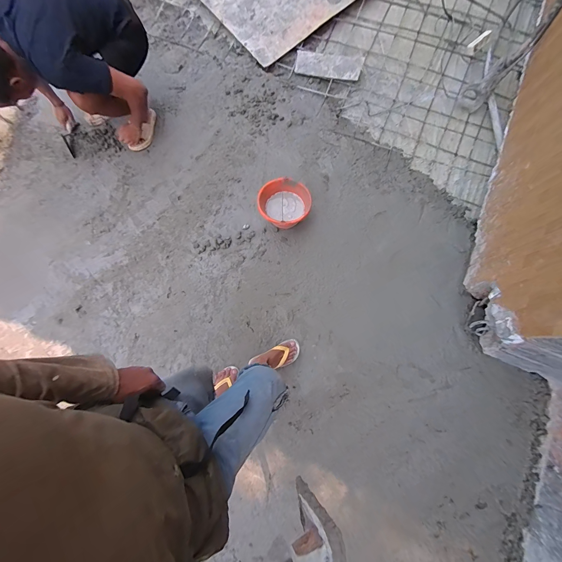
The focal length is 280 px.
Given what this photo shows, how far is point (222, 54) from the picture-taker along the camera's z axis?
1877 millimetres

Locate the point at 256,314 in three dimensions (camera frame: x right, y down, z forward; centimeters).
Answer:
(-12.4, 17.1, 140.9)

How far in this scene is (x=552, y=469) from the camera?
3.973ft

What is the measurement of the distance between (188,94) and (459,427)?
2397 millimetres

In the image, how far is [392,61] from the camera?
1854mm

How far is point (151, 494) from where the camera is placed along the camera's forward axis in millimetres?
286

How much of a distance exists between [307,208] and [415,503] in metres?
1.425

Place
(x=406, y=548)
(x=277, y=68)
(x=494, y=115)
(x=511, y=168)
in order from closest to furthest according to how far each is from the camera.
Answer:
(x=406, y=548)
(x=511, y=168)
(x=494, y=115)
(x=277, y=68)

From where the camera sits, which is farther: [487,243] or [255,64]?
[255,64]

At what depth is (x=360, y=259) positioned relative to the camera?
4.674 feet

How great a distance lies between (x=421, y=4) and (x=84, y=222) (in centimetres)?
264.9

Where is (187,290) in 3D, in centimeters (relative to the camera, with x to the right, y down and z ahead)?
(-48.8, 4.9, 144.9)

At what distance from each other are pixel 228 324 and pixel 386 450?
0.946m

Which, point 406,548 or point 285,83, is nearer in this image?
point 406,548

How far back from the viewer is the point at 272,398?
793 millimetres

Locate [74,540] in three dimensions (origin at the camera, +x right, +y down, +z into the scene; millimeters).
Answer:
(-147, 184, 198)

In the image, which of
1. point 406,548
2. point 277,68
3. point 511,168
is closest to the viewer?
point 406,548

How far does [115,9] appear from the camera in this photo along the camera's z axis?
1.198m

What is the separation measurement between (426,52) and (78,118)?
226.2cm

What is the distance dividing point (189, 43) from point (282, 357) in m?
2.151

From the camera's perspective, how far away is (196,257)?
148.3 cm

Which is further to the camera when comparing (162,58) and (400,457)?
(162,58)

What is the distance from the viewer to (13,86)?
1.110 meters
